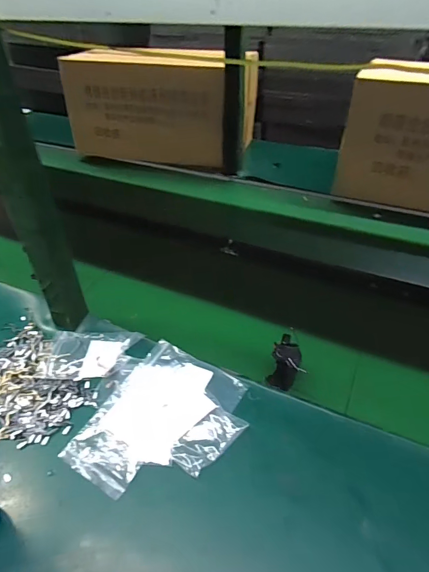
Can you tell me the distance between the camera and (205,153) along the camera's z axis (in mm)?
1128

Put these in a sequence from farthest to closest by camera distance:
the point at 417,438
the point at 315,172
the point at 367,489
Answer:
the point at 315,172 > the point at 417,438 > the point at 367,489

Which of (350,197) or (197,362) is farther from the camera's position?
(350,197)

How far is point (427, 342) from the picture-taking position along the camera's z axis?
0.69 m

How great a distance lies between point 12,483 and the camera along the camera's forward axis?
42.6 centimetres

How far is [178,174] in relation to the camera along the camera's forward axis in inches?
46.22

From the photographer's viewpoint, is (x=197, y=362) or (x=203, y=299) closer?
(x=197, y=362)

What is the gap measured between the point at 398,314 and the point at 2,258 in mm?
835

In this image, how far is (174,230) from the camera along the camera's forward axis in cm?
81.4

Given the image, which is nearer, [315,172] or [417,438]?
[417,438]

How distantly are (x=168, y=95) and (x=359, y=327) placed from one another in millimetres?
802

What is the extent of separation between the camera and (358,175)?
0.93 meters

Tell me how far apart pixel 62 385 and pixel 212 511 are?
0.27m

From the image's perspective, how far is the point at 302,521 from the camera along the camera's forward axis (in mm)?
397

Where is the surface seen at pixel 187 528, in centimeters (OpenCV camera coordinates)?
(-2.9, 26.0, 38.5)

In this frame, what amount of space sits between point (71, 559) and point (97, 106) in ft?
3.62

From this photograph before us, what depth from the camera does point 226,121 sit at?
1029mm

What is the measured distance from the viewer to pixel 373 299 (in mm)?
706

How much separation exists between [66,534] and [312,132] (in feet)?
4.47

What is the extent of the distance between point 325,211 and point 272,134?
592 millimetres

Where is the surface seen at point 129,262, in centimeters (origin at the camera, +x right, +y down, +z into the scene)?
(-18.5, -4.8, 80.5)

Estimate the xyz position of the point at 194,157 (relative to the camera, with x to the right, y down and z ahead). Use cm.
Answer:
(-6.1, -38.1, 114.7)

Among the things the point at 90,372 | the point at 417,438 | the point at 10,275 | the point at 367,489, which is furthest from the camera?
the point at 10,275
